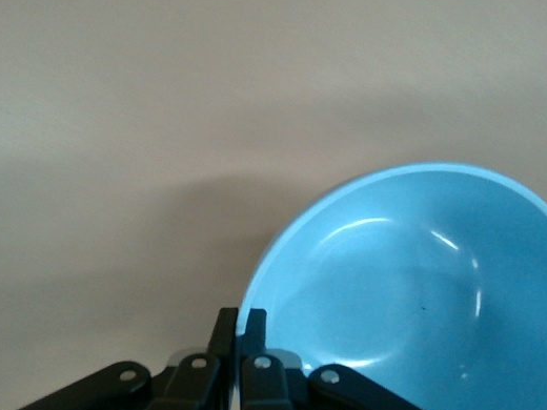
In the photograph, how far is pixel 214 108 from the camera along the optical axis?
23.6 cm

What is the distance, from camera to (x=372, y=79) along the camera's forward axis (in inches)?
9.75

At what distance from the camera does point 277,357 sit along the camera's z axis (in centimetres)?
12.4

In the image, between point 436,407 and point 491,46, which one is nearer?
point 436,407

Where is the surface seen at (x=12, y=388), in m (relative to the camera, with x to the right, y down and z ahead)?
(-0.159, 0.112, 0.246)

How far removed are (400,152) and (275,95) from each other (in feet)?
0.29

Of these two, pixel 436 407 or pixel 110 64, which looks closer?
pixel 436 407

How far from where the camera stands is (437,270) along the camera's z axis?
0.632 ft

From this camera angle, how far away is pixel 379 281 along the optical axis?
0.19m

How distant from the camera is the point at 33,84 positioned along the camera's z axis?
0.22 meters

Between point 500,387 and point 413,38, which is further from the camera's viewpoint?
point 413,38

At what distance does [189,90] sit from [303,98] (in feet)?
0.22

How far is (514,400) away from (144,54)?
24.5 cm

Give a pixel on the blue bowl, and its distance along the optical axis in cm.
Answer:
[431,306], 19.5 cm

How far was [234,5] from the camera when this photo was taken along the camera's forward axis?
227 mm

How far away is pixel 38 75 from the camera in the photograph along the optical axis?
0.22m

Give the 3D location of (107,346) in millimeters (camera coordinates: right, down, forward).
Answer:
(-103, 87, 251)

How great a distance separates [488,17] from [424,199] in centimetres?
15.4
